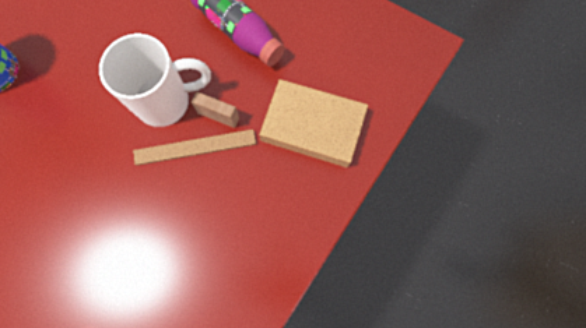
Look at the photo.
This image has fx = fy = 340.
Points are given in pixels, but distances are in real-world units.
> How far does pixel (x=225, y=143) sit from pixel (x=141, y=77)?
Roughly 13.6 centimeters.
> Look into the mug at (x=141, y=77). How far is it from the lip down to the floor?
Roughly 7.8 centimeters.
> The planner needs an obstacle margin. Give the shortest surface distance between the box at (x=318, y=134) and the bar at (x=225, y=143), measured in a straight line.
Roughly 0.7 centimeters.
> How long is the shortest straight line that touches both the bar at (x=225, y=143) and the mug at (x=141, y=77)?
Roughly 2.7 centimeters.
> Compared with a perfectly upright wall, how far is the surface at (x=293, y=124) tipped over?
Roughly 90°.
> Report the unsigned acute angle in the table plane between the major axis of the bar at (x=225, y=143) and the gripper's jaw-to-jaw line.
Roughly 9°.
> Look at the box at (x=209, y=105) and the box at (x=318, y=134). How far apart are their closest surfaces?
Roughly 3.5 centimeters.
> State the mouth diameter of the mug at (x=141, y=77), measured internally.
Roughly 6.9 centimeters.
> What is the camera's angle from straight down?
Roughly 16°.
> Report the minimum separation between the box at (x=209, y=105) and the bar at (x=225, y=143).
Roughly 0.8 centimeters.
